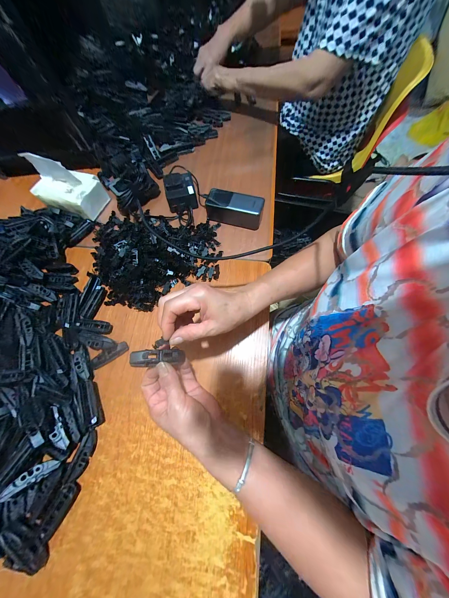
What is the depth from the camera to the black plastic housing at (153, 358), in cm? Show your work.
Opposite edges: (129, 360), (185, 355)
Actual span across the line of sight: about 7.7 cm
Span in the image = sqrt((185 - 129)^2 + (360 - 355)^2) = 56 px
Focal length: about 200 px
Distance = focal length * actual span / span in the image = 200 * 7.7 / 56 = 27.5 cm
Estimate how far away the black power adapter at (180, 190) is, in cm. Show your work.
Opposite edges: (171, 172), (181, 213)
Actual span across the line of sight: about 10.4 cm
Span in the image = sqrt((181 - 171)^2 + (213 - 172)^2) = 42 px
Distance = focal length * actual span / span in the image = 200 * 10.4 / 42 = 49.5 cm
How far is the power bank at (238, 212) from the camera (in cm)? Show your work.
Opposite edges: (204, 203), (262, 214)
Actual span across the line of sight: about 13.6 cm
Span in the image = sqrt((262 - 204)^2 + (214 - 203)^2) = 59 px
Distance = focal length * actual span / span in the image = 200 * 13.6 / 59 = 46.1 cm
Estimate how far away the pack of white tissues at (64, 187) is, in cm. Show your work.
Opposite edges: (18, 155), (102, 185)
Actual span across the line of sight: about 21.1 cm
Span in the image = sqrt((102 - 18)^2 + (185 - 155)^2) = 89 px
Distance = focal length * actual span / span in the image = 200 * 21.1 / 89 = 47.4 cm
